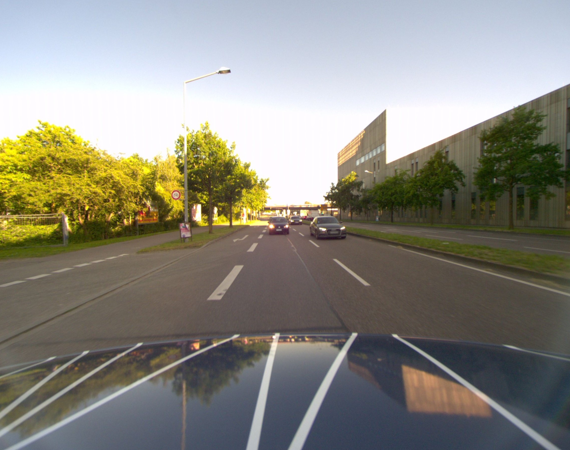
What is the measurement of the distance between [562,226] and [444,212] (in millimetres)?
15030

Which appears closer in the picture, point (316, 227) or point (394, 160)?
point (316, 227)

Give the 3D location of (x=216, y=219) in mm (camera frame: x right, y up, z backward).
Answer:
(-14483, 1113, -47704)

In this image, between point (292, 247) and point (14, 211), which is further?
point (14, 211)

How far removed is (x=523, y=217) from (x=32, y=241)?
43.6 m

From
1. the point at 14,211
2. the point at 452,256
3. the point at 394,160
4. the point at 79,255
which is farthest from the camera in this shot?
the point at 394,160

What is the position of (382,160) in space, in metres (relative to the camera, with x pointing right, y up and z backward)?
(24.19, 16.26, -57.63)

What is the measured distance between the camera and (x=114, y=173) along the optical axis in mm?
14692

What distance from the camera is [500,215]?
1128 inches

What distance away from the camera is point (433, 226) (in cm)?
2854

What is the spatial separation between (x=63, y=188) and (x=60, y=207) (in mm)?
5041

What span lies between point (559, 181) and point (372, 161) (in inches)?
1673

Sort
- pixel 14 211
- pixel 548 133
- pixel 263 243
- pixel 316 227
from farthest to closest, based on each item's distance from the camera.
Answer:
pixel 548 133 > pixel 14 211 > pixel 316 227 > pixel 263 243

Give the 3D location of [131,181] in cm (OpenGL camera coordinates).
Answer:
(-1191, 337, -1717)

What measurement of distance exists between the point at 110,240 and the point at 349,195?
51.3 meters

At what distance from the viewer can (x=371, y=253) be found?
30.8 feet

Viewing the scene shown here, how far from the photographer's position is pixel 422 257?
831 cm

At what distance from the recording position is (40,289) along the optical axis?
5447 mm

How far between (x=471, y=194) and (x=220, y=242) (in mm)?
35240

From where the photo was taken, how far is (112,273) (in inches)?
274

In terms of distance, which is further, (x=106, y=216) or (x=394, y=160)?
(x=394, y=160)

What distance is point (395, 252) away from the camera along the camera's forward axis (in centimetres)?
944

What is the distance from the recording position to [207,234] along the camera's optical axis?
1892 cm
